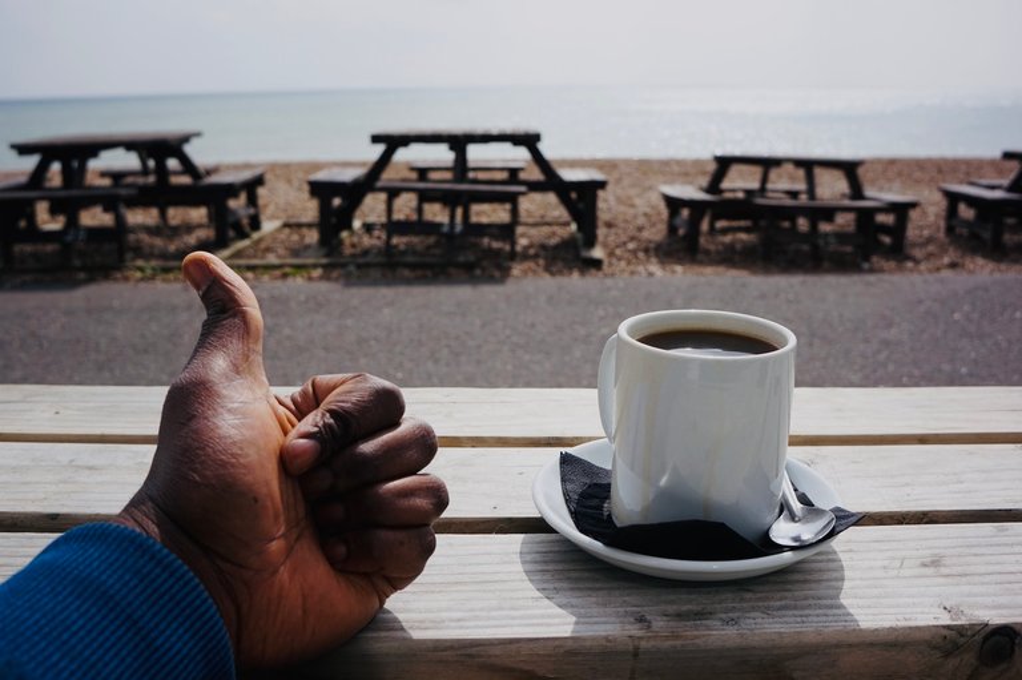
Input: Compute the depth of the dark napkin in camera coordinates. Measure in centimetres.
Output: I'd estimate 60.3 cm.
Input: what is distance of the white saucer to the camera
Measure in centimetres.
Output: 59.1 cm from the camera.
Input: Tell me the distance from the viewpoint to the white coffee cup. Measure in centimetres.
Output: Around 59.7 cm.
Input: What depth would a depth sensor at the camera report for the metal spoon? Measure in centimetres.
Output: Depth: 62.8 cm.
